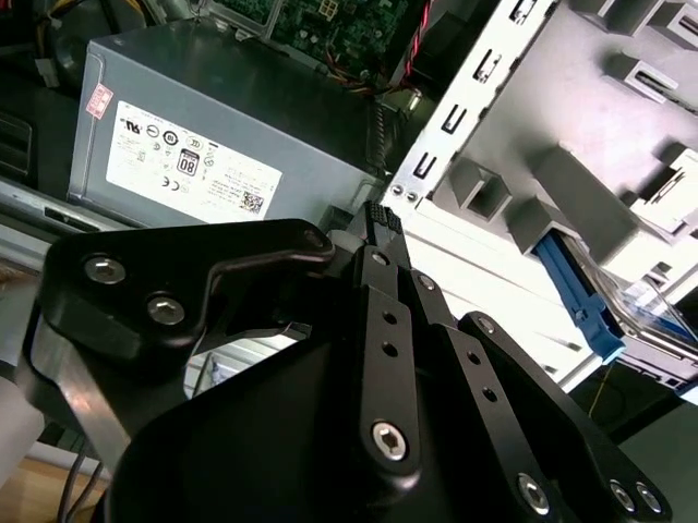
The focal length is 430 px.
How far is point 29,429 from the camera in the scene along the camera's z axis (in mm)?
398

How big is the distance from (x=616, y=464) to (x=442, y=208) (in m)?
0.308

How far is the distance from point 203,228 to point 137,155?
0.131 m

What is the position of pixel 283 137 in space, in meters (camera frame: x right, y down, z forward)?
(-0.029, -0.055, 0.194)

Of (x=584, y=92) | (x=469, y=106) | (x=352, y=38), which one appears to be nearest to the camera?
(x=469, y=106)

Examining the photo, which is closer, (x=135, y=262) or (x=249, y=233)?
(x=135, y=262)

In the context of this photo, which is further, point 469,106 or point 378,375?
point 469,106

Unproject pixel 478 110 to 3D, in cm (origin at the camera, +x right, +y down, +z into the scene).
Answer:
(5.1, -5.8, 16.8)

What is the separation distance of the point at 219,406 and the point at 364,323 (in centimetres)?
3.5

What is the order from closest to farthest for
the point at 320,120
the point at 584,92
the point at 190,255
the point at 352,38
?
1. the point at 190,255
2. the point at 320,120
3. the point at 352,38
4. the point at 584,92

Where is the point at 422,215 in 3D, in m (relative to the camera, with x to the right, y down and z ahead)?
(0.067, -0.040, 0.389)

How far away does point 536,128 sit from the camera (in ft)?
1.100

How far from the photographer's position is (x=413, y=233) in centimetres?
39.9

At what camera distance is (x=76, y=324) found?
6.9cm

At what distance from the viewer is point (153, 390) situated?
7.1cm

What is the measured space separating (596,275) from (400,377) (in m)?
0.278

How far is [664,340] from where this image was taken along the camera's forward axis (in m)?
0.267

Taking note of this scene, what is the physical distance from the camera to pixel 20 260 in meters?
0.440

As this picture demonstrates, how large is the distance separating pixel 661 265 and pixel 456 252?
0.639 feet

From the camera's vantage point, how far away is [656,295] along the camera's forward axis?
1.070 feet

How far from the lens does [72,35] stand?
0.312m

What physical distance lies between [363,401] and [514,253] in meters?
0.371

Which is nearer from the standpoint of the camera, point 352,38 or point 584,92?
point 352,38
